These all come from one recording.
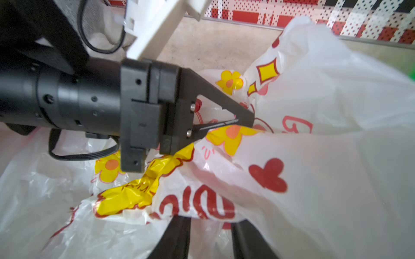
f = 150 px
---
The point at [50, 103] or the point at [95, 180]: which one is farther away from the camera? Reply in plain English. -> Between the point at [50, 103] and the point at [95, 180], the object deeper in the scene is the point at [95, 180].
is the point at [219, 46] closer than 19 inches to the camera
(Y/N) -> Y
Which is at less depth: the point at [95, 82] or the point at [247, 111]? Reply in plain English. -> In this photo, of the point at [95, 82] and the point at [247, 111], the one closer to the camera is the point at [95, 82].
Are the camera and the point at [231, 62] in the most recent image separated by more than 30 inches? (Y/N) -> N
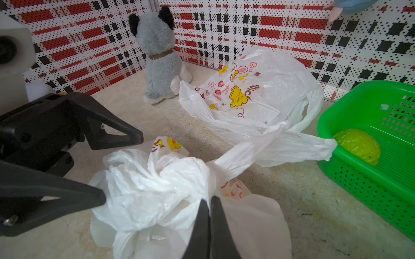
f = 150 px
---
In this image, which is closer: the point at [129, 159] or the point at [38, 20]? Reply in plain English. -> Of the point at [129, 159] and the point at [38, 20], the one in front from the camera's view is the point at [129, 159].
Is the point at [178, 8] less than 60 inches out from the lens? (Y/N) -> Y
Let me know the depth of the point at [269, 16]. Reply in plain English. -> Looking through the camera, the point at [269, 16] is about 17.8 inches away.
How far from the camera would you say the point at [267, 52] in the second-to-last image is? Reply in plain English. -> In camera coordinates, the point at [267, 52] in the second-to-last image has a depth of 5.8 inches.
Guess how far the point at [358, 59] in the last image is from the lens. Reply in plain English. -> The z-distance from the camera to the point at [358, 59] in the last image is 15.2 inches.
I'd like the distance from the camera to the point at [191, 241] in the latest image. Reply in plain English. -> The point at [191, 241] in the latest image has a depth from the camera of 2.4 inches.
